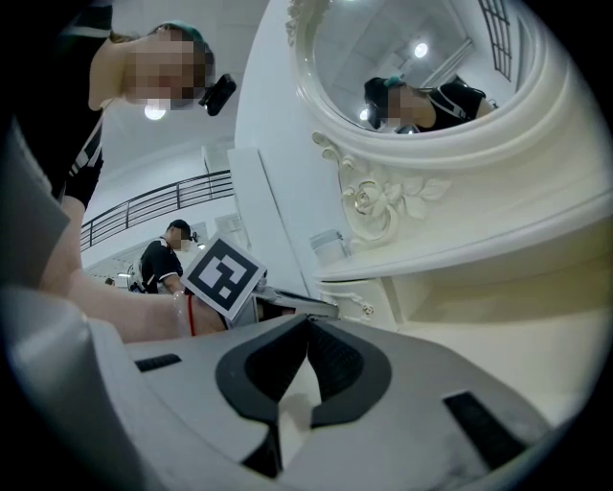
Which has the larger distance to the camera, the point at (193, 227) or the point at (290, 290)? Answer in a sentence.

Ranking the point at (193, 227) and the point at (290, 290) by depth, the farther comes out as the point at (193, 227).

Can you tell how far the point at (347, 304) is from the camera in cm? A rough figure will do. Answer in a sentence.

The point at (347, 304) appears at a camera distance of 22 centimeters.

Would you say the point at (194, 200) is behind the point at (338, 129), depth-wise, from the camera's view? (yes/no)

Yes.

